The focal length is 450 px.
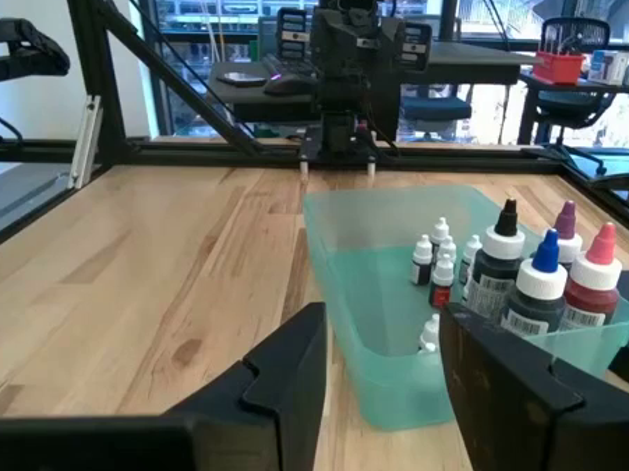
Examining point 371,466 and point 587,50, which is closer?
point 371,466

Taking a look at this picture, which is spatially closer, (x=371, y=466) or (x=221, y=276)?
(x=371, y=466)

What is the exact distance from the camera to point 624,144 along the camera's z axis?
3.348m

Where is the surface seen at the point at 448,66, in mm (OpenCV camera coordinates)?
(306, -386, 1018)

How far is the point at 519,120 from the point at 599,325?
126.72 inches

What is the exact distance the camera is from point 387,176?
2.325ft

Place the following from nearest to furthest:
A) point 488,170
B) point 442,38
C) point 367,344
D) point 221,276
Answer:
point 367,344 → point 221,276 → point 488,170 → point 442,38

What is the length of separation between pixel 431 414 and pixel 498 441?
0.714 feet

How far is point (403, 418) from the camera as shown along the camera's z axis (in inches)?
10.66

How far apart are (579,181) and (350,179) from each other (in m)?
0.348

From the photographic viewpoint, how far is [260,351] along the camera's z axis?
78 mm

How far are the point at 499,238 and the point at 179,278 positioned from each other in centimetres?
29.4

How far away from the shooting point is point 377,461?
258 millimetres

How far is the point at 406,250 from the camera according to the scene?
0.490m

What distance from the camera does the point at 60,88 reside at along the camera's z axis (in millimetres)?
2525

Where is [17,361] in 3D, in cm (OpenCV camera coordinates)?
(-21.4, 9.1, 33.9)

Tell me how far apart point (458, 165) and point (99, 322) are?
1.878 feet

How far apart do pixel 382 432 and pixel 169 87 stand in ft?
1.958

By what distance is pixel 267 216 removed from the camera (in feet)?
1.870

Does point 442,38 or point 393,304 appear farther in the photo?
point 442,38

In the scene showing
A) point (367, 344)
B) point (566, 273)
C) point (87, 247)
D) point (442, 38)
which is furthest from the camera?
point (442, 38)

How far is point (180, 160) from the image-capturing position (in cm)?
74.6

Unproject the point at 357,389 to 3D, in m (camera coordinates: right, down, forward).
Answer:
(0.027, 0.095, 0.276)
